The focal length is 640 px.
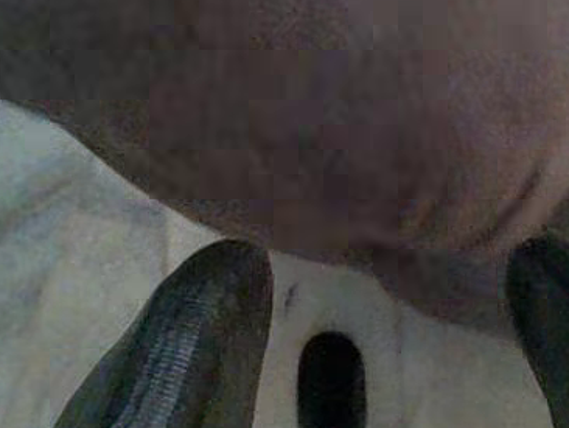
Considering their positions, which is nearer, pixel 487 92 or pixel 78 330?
pixel 487 92

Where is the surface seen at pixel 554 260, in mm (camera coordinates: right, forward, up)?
(39, 88, -7)

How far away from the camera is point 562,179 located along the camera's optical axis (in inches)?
6.94

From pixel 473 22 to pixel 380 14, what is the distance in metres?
0.024

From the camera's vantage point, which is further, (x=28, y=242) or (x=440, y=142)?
(x=28, y=242)

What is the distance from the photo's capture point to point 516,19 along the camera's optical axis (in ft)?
0.464

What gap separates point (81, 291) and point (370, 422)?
33.1 cm

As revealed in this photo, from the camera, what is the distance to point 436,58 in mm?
137

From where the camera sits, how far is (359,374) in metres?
0.645

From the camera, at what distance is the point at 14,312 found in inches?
26.30

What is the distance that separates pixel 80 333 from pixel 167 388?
2.101 feet

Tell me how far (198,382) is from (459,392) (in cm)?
65.2

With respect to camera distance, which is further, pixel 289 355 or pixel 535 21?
pixel 289 355

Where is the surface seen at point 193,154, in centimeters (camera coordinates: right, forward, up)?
(-2.1, 15.2, 1.4)

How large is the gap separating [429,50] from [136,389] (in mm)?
100

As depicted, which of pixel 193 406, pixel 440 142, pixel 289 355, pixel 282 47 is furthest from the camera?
pixel 289 355

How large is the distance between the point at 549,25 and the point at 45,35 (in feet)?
0.368

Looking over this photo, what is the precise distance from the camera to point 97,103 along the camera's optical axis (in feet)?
0.461

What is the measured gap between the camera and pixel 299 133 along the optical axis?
0.471 feet

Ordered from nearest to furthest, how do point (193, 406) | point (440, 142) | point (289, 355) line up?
point (193, 406) < point (440, 142) < point (289, 355)

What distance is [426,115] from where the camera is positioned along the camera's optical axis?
144 millimetres

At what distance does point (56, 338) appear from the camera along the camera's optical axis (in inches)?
26.13

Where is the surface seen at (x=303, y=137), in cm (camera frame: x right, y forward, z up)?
(0.4, 14.4, 1.7)
